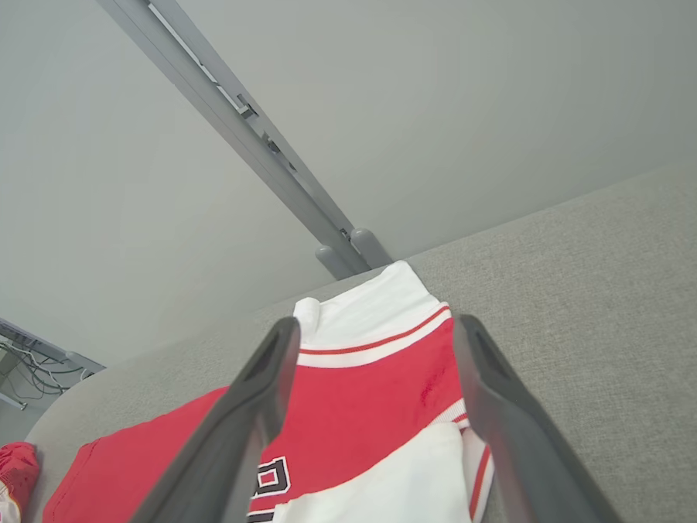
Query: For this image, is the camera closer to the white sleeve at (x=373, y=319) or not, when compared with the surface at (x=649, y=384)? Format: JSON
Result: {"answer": false}
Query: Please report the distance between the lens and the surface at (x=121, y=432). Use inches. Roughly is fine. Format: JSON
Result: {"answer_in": 15}
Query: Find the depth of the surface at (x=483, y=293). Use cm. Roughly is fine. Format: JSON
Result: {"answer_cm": 26}
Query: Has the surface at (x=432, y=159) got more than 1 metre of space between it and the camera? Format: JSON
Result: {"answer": false}
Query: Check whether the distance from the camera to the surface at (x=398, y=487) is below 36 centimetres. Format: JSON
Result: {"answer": true}
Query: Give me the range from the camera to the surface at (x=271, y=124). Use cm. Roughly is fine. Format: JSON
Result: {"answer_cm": 53}
